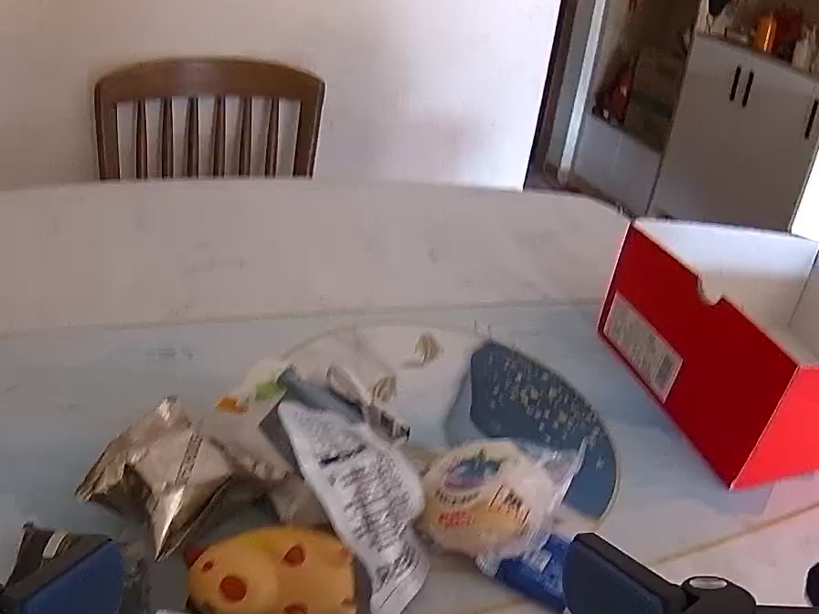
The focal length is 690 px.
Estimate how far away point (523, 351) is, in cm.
52.9
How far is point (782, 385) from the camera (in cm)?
36.6
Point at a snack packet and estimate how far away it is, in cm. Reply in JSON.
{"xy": [368, 488], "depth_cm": 31.4}
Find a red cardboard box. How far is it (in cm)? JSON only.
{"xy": [764, 340], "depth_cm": 38.2}
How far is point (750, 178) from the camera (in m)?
2.109
